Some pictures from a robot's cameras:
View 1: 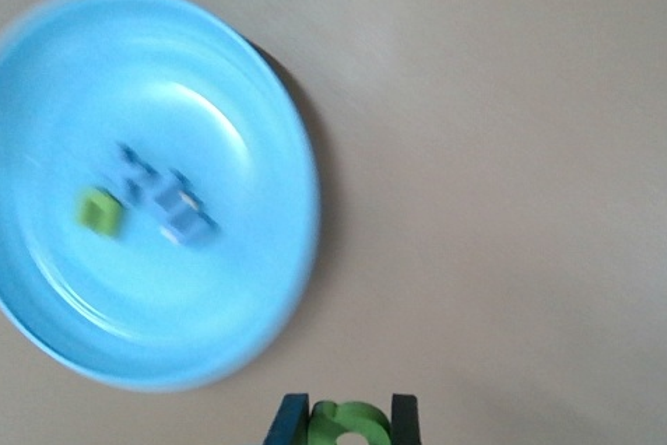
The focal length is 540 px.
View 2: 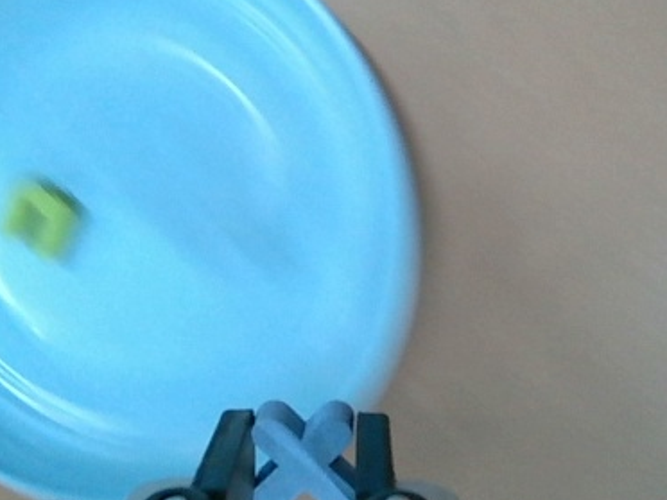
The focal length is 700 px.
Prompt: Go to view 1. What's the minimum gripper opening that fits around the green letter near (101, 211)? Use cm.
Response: 2.6 centimeters wide.

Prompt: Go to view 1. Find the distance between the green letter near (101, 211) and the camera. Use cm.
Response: Approximately 29.3 centimeters.

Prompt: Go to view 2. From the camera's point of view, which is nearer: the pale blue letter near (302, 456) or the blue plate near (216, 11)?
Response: The pale blue letter is closer.

